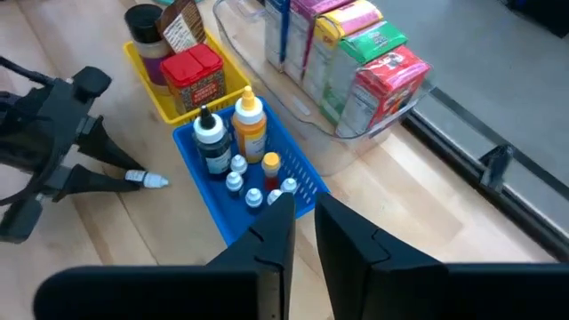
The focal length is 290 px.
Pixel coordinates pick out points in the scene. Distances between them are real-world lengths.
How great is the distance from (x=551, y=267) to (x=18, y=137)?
324mm

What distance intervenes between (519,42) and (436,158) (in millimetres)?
2308

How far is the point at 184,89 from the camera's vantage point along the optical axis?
1.069ft

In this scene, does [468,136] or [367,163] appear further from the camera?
[468,136]

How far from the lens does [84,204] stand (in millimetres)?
327

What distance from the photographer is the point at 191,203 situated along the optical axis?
0.337 m

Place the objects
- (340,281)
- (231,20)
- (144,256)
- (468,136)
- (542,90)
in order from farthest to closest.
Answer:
(542,90) → (468,136) → (231,20) → (144,256) → (340,281)

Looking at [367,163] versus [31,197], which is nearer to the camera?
[31,197]

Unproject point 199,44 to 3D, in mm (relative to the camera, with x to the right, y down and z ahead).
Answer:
(-100, -138, 346)

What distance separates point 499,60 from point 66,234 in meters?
2.408

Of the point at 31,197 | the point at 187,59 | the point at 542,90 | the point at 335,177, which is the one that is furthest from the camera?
the point at 542,90

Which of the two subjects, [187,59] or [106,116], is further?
[106,116]

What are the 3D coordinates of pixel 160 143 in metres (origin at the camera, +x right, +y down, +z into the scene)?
(-0.158, -0.021, 0.373)

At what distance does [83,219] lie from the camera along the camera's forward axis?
31.8cm

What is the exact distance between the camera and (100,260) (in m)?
0.299

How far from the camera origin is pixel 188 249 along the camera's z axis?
1.023ft

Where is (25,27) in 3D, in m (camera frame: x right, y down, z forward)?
(-0.411, -0.212, 0.458)

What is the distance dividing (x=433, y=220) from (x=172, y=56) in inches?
14.82

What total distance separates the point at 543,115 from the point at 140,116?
2.159 metres

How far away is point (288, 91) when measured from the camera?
1.421 feet

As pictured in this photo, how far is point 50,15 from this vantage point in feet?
1.564

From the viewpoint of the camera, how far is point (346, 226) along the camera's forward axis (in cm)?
7.6

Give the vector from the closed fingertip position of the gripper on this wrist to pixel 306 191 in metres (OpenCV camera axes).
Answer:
(0.016, 0.018, 0.222)

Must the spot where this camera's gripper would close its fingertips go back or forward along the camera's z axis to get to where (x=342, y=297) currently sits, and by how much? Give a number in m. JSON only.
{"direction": "back", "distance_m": 0.035}

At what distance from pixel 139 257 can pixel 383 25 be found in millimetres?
366

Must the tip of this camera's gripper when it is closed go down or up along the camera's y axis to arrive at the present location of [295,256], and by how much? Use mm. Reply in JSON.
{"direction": "down", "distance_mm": 88}

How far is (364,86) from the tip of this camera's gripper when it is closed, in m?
0.222
